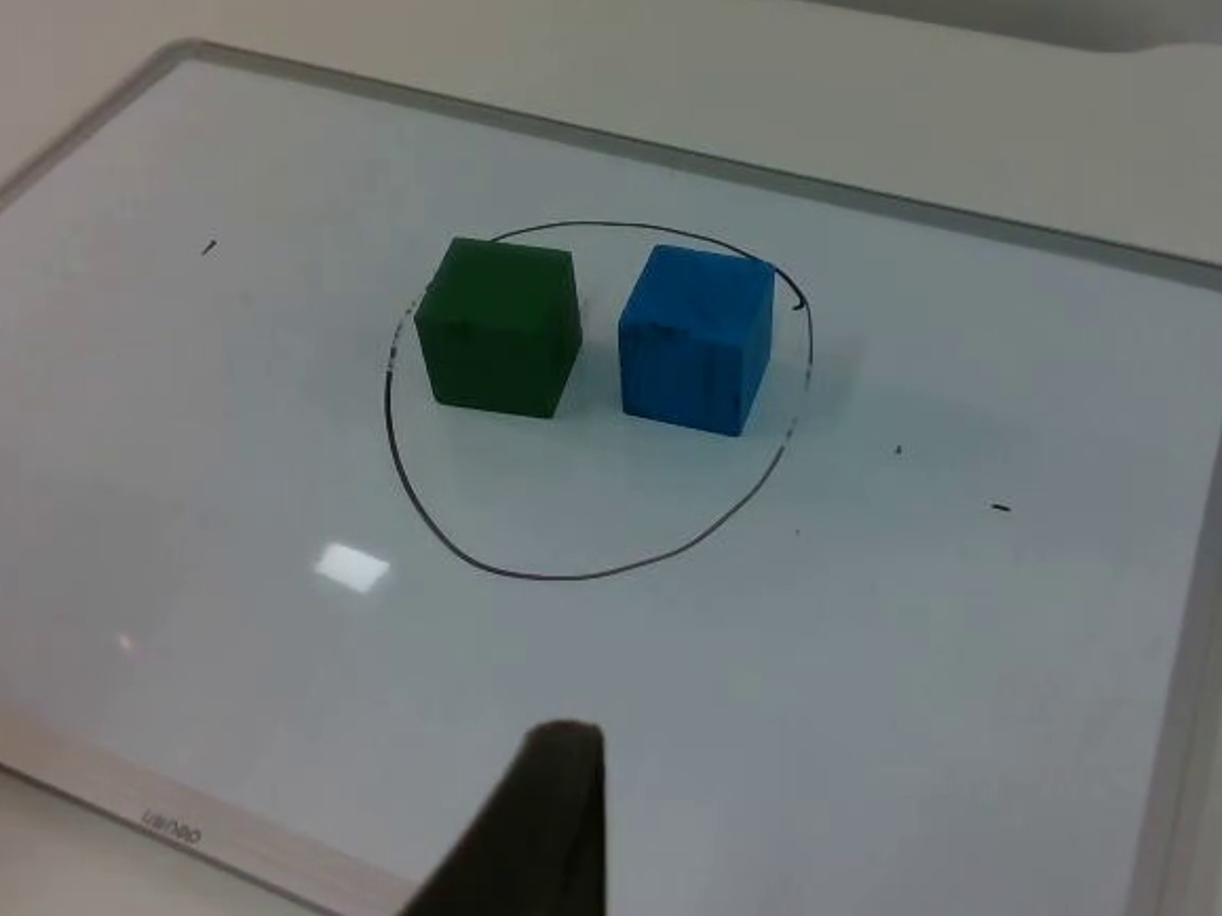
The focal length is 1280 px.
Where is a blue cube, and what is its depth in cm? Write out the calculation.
Pixel: (701, 336)
Opposite edges: (677, 424), (712, 252)
Span in pixels = √((712 − 677)² + (424 − 252)²) = 176 px
Real span ≈ 6.9 cm
Distance from the camera = focal length × real span ÷ span in pixels = 1280 × 6.9 ÷ 176 = 50.2 cm
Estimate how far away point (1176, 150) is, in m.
0.628
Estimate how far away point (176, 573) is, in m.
0.480
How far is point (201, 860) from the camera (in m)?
0.406
